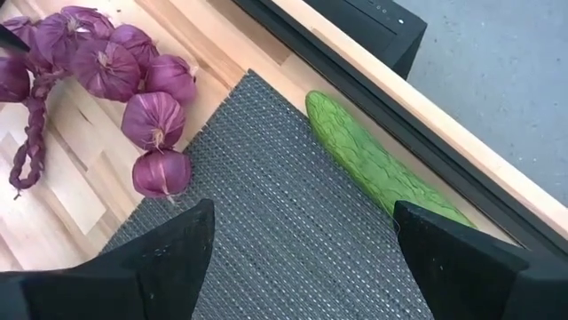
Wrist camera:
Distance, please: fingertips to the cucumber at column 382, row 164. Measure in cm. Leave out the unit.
12.7
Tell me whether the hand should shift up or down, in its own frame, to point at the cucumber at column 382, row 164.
down
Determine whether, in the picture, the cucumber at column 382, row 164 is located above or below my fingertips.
above
